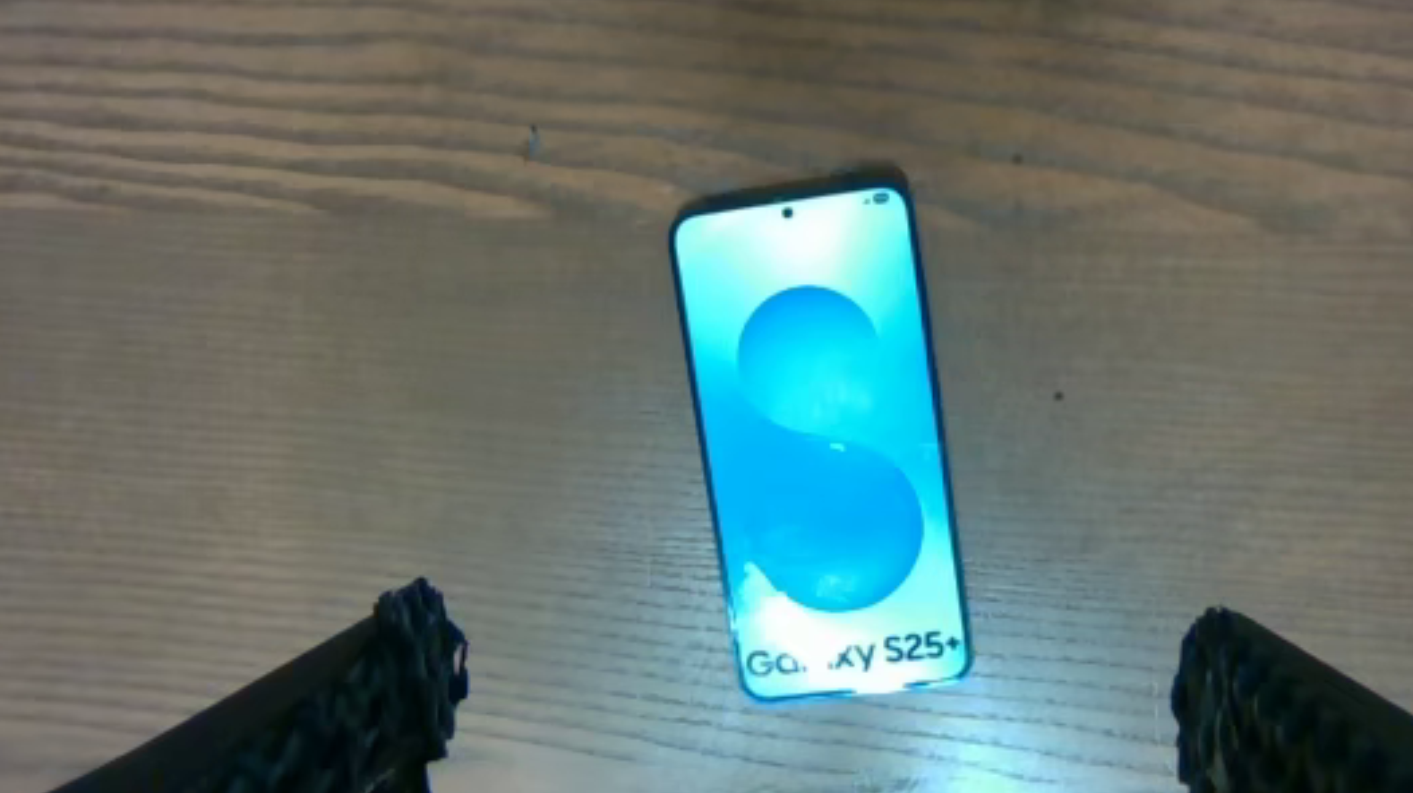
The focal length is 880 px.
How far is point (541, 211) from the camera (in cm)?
27.7
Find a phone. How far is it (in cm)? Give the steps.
Position in the image: (793, 254)
Edges: (786, 186), (858, 692)
Apparent size = √((858 - 786)² + (692 - 186)²) = 511 px
True size ≈ 16.0 cm
Depth = focal length · true size / apparent size = 880 · 16.0 / 511 = 27.6 cm
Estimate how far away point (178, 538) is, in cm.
29.2
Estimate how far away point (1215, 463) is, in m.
0.27
